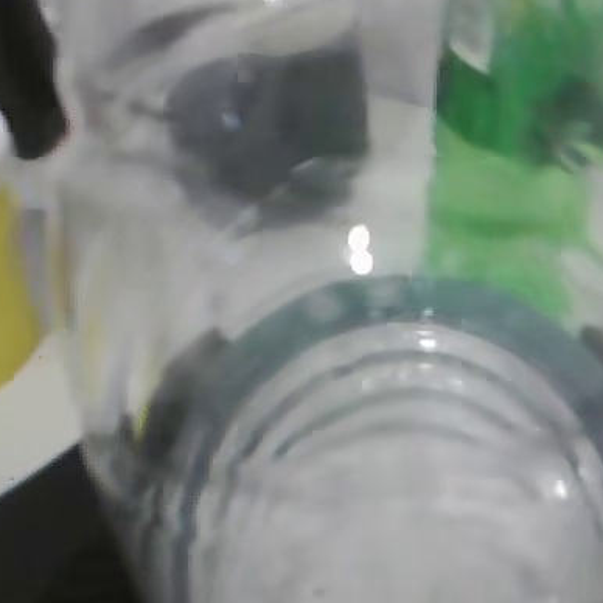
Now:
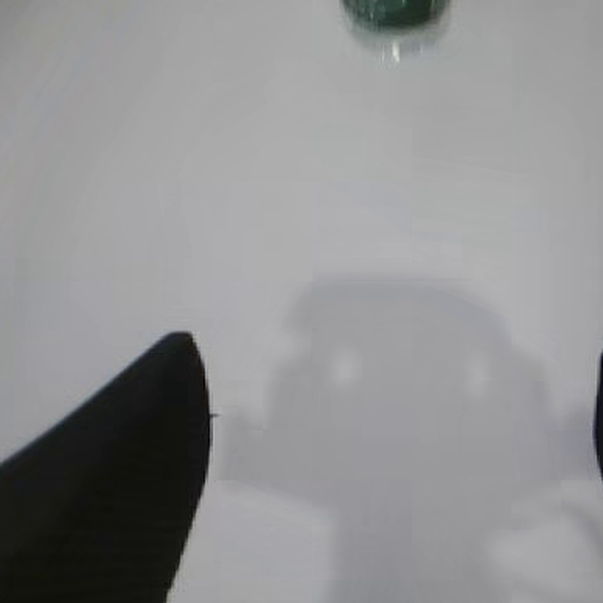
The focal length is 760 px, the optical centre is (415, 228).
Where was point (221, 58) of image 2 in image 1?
out of view
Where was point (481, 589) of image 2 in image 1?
out of view
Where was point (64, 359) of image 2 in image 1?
out of view
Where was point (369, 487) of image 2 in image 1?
out of view
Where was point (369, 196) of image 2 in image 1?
out of view
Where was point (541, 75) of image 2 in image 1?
out of view
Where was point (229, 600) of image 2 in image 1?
out of view
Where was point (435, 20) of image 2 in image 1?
out of view
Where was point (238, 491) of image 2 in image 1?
out of view
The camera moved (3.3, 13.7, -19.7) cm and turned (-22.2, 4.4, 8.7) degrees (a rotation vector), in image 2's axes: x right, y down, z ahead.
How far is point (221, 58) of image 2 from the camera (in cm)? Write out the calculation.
Match in image 1: out of view, so can't triangulate
Depth ≈ 38.5 cm
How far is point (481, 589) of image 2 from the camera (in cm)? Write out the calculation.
Match in image 1: out of view, so can't triangulate
Depth ≈ 28.5 cm
